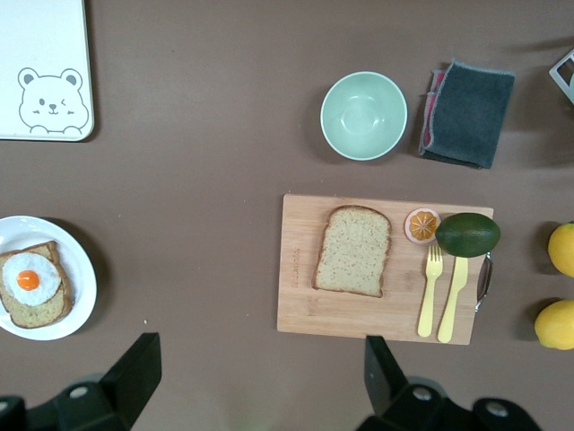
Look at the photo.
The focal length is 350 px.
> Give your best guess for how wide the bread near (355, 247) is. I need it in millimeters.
106
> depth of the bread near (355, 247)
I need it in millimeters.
548
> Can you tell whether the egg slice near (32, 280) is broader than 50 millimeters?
yes
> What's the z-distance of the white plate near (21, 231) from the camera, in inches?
22.8
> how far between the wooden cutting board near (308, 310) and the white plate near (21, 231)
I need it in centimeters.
50.4
